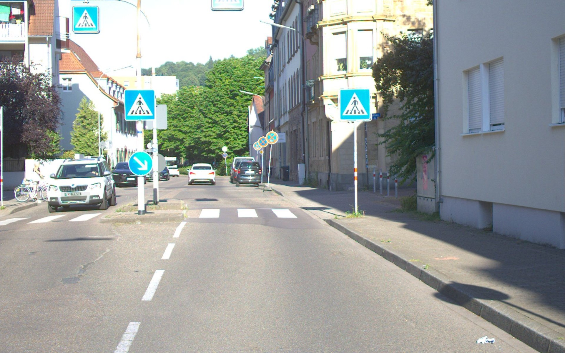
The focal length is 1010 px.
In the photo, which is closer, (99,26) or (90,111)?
(99,26)

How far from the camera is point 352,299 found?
11.1 metres

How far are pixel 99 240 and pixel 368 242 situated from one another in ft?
16.9

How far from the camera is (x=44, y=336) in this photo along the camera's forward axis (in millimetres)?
8385

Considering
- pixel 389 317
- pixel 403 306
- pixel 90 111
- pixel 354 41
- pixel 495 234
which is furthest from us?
pixel 90 111

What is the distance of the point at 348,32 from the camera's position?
42649mm

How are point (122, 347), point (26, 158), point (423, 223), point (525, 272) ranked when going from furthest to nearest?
point (26, 158) > point (423, 223) > point (525, 272) > point (122, 347)

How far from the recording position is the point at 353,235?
66.5 ft

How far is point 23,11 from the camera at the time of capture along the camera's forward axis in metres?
64.0

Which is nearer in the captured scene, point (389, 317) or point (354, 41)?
point (389, 317)

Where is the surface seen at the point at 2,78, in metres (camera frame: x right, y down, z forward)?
(-16.52, -5.56, 59.88)

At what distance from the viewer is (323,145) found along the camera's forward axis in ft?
173

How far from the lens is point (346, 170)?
4351 centimetres

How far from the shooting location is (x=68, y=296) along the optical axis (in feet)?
36.4

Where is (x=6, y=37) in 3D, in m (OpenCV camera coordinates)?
(-17.18, -8.46, 63.23)

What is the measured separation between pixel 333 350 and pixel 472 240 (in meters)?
9.69

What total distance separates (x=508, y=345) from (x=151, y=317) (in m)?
3.44

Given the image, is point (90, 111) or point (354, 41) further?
point (90, 111)

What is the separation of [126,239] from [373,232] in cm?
478

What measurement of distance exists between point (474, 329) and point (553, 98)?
280 inches

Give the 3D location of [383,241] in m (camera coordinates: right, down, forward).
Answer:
(1.76, 1.18, 17.26)

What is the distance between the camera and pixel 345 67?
43.2 m

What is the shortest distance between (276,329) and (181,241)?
32.3ft
